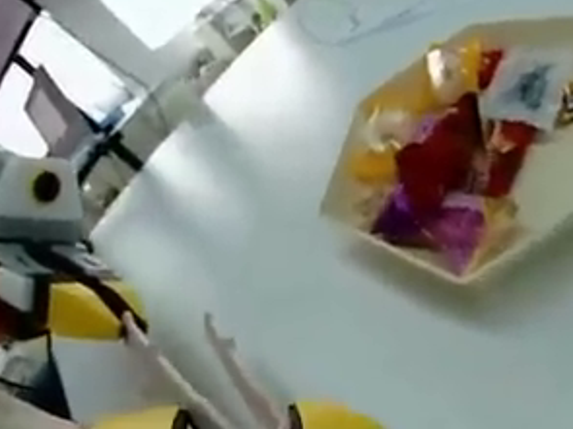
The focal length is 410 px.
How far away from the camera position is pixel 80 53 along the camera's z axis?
13.288 ft

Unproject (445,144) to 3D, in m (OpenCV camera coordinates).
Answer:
(0.080, -0.034, 0.195)

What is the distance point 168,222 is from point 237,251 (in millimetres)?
202

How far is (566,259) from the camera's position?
6.17 inches

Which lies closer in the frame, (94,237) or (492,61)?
(492,61)

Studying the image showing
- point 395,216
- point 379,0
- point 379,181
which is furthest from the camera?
point 379,0

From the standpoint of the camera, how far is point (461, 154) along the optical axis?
0.204 metres

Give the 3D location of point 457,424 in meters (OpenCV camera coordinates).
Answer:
(0.073, 0.085, 0.144)

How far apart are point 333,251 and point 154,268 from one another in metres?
0.253

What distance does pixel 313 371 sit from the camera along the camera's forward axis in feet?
0.701

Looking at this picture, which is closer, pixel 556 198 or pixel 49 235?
pixel 556 198

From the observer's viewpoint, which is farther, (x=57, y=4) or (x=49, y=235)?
(x=57, y=4)

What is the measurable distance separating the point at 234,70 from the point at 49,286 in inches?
31.37

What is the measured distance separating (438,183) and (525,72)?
0.123 metres

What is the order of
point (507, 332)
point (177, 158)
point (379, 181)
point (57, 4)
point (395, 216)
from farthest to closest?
point (57, 4)
point (177, 158)
point (379, 181)
point (395, 216)
point (507, 332)

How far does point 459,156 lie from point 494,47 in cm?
12.4

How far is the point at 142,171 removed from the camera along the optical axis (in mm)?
829

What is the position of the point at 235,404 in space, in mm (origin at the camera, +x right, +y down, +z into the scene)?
(-28, 116, 232)

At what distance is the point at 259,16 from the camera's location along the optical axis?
13.374 feet

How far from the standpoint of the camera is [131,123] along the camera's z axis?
2.294m

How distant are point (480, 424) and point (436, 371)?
0.115 ft

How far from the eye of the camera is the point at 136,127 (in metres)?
2.323

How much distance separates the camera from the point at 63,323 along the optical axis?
0.199 m
